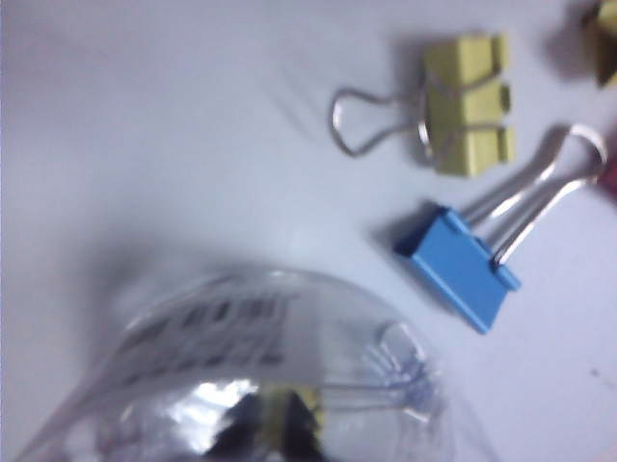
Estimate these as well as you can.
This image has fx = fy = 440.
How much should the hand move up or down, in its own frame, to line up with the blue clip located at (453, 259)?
28 mm up
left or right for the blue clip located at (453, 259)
right
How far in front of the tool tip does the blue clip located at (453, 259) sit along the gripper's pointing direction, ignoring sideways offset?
16 mm
